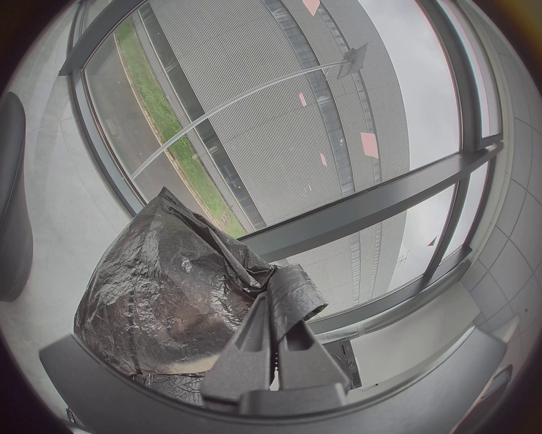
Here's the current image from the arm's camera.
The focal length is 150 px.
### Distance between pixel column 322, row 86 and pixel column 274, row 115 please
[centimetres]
23.4 centimetres.

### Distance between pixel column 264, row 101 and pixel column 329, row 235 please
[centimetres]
57.5 centimetres.

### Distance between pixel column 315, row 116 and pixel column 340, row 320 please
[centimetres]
191.5 centimetres.

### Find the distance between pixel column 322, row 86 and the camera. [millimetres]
432 millimetres.

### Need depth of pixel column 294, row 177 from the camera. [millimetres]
589 millimetres.

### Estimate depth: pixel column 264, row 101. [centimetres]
46.0 centimetres.

